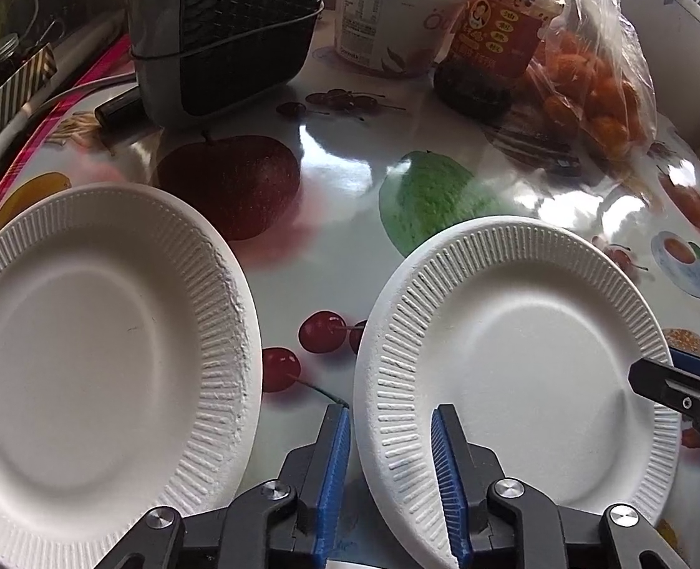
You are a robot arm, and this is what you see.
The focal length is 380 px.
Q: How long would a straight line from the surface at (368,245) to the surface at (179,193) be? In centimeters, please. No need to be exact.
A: I get 10 centimeters.
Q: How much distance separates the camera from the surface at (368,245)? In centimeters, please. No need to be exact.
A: About 18 centimeters from the camera.
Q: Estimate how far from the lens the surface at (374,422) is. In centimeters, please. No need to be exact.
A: I'd say 12 centimeters.
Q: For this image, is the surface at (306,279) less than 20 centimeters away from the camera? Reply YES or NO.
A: YES
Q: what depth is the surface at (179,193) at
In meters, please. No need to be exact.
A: About 0.18 meters from the camera.
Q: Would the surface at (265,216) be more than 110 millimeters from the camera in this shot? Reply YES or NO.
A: YES
